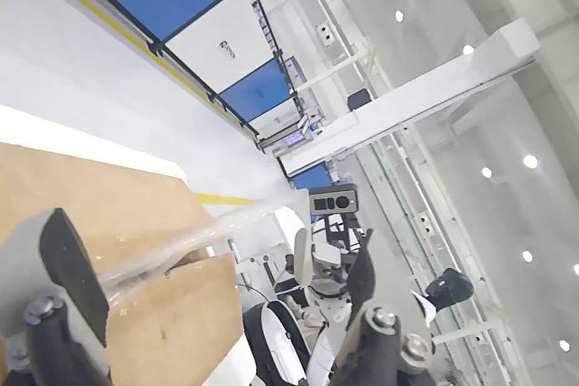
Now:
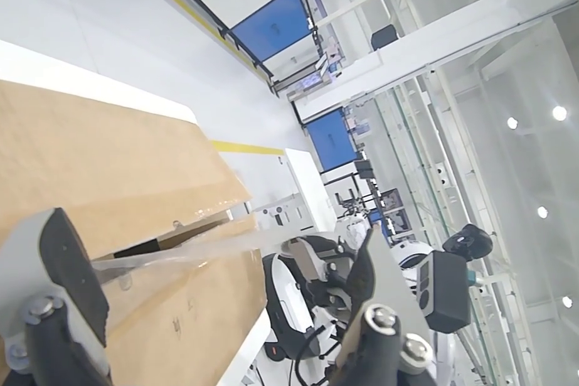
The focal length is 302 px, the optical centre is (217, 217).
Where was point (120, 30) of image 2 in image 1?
[118, 96]
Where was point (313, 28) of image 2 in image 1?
[293, 93]
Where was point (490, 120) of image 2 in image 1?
[466, 170]
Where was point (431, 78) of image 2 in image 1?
[405, 135]
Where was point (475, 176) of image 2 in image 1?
[456, 223]
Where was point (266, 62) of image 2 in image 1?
[252, 122]
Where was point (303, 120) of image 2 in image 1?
[289, 173]
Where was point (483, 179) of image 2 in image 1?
[466, 226]
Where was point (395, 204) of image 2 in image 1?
hidden
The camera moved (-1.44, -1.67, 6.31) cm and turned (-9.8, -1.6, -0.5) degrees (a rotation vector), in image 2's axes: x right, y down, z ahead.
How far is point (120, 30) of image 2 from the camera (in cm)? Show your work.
Same point in image 1: (118, 96)
Lens distortion: too large to triangulate
Estimated depth ≈ 187.7 cm
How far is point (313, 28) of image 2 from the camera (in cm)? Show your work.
Same point in image 1: (293, 93)
Lens distortion: small
Corrected for the turn = (293, 93) rotated by (9.8, 1.6, 0.5) degrees = (311, 27)
Parallax in x = 311 - 313 = -2 px, too small to triangulate
Estimated depth ≈ 428.4 cm
